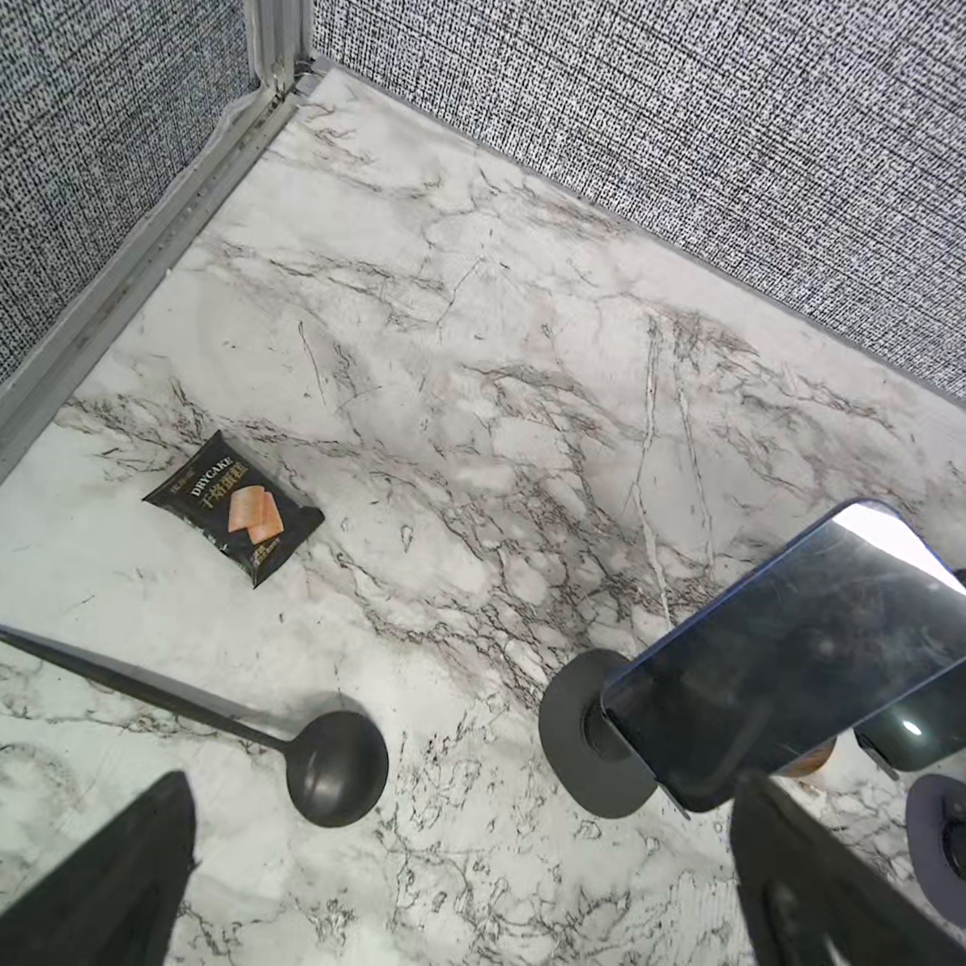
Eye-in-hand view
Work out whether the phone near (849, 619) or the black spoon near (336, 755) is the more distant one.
the black spoon
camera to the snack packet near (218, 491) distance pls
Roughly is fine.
About 29 centimeters from the camera.
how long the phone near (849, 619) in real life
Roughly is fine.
Around 14 centimeters long.
